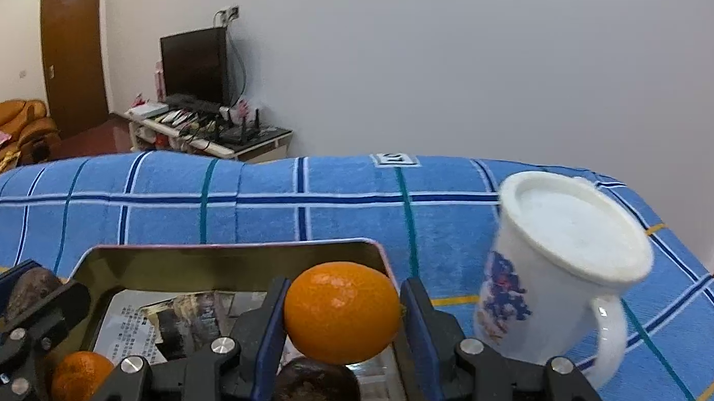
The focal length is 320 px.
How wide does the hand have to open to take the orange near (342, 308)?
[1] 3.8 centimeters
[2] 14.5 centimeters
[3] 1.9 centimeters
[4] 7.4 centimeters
1
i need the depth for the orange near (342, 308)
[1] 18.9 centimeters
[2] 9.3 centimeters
2
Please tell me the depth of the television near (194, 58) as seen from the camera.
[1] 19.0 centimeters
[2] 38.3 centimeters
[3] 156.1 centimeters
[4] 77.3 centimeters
3
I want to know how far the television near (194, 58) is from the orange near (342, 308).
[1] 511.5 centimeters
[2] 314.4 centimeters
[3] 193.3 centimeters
3
